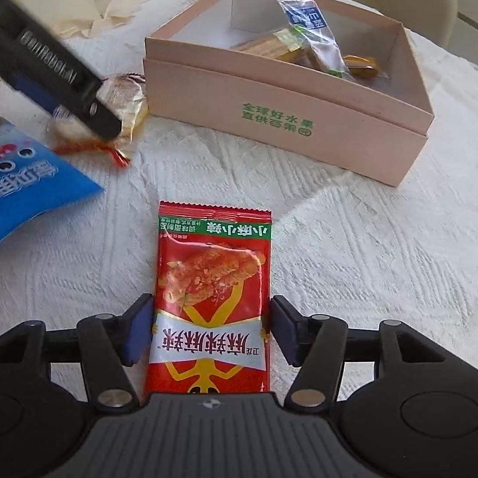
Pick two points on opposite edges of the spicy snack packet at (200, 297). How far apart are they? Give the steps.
Physical size ~ 4.6 cm
Edges: (155, 297), (268, 299)
Size in the image = sqrt((268 - 155)**2 + (299 - 297)**2) = 113 px
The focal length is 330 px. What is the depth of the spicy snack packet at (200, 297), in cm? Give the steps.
Depth = focal length * physical size / size in the image = 330 * 4.6 / 113 = 13.4 cm
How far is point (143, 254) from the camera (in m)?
0.176
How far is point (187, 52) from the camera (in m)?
0.188
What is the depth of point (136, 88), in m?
0.233
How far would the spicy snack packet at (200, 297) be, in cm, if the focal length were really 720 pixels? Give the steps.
Depth = focal length * physical size / size in the image = 720 * 4.6 / 113 = 29.3 cm
